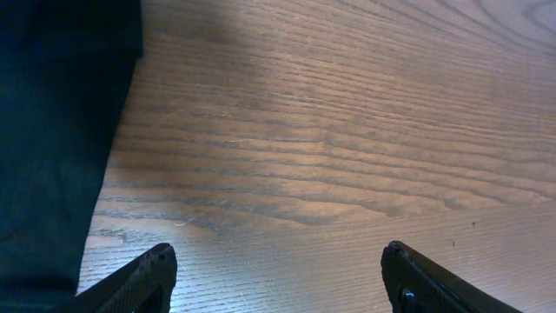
Seen from the camera, the point at (497,246) lies at a depth of 33.2 centimetres.
From the viewpoint of this photo, the point at (536,168) is 36.6 centimetres away.
Comparing how far the point at (399,217) and the point at (143,101) are from the camera, the nearer is the point at (143,101).
Measured point to point, the point at (501,197) and the point at (349,66) are 25.6 centimetres apart.
The point at (349,66) sits 25.5 centimetres from the camera.
Measured in 3D, the distance from the point at (506,43) to the point at (399,217) is 26.7 centimetres.
The z-distance from the camera to the point at (506,43) is 34.4 centimetres.
distance from the point at (536,168) to the point at (497,246) is roughly 12.5 centimetres
